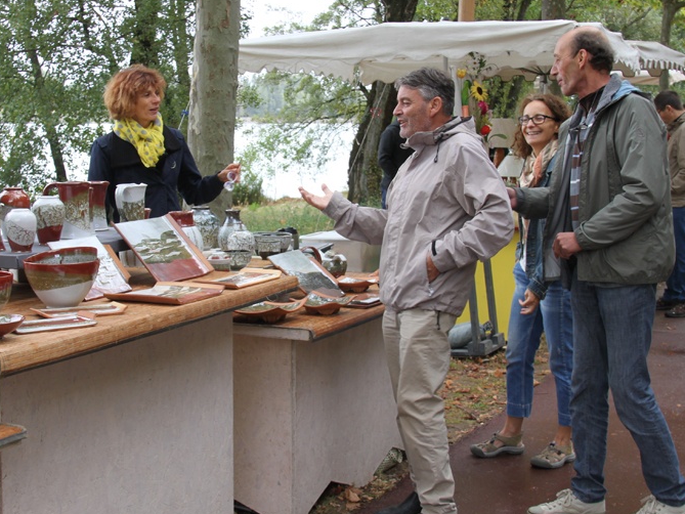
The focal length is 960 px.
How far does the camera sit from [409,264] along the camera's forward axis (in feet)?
12.4

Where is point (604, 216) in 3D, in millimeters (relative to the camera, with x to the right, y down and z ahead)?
(1006, -155, 3759)

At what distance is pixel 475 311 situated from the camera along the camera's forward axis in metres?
7.16

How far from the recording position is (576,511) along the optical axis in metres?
4.24

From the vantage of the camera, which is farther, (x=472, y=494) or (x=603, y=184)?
(x=472, y=494)

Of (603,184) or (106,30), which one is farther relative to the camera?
(106,30)

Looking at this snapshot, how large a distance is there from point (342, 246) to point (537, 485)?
3215 millimetres

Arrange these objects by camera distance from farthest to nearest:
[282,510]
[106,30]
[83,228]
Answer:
[106,30], [282,510], [83,228]

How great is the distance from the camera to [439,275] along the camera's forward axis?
12.2 ft

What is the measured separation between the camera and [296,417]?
4.07m

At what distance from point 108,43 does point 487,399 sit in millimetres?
10353

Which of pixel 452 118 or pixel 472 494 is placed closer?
pixel 452 118

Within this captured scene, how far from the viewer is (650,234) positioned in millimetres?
3814

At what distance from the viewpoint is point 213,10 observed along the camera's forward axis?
6317mm

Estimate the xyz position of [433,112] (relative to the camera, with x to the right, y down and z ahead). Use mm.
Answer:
(359, -574, 3828)

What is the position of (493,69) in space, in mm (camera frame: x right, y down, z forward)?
(1364, -1709, 8830)

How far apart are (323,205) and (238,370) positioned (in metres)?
0.81

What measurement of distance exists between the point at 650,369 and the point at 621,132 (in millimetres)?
3757

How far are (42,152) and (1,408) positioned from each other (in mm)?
12184

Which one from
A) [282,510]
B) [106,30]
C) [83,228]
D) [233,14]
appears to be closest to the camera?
[83,228]

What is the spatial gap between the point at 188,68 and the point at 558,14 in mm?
6059

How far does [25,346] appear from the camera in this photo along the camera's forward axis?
2512 millimetres

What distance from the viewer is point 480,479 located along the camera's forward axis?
4830mm
